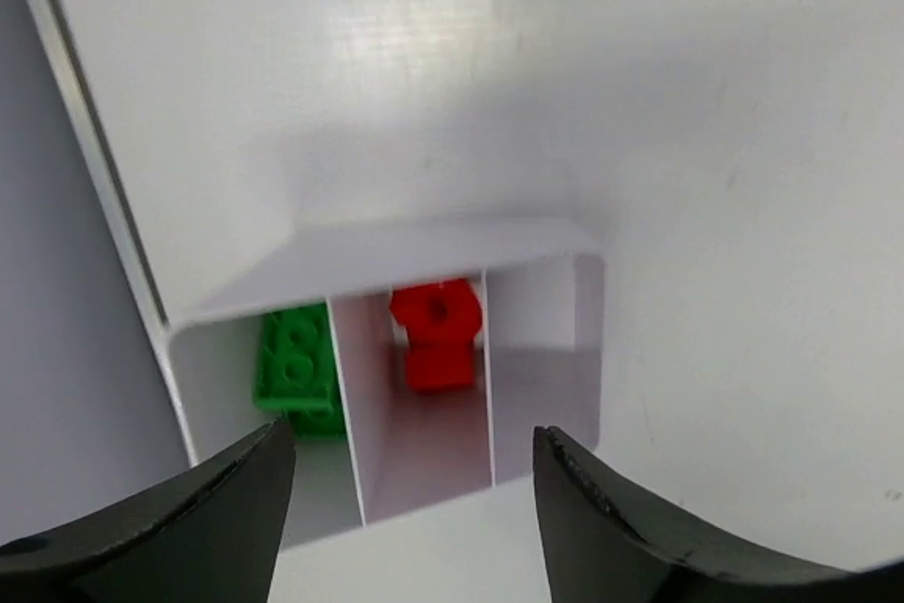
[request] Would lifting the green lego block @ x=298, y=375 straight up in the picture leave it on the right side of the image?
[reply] no
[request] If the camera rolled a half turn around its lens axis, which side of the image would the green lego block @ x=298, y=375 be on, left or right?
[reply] right
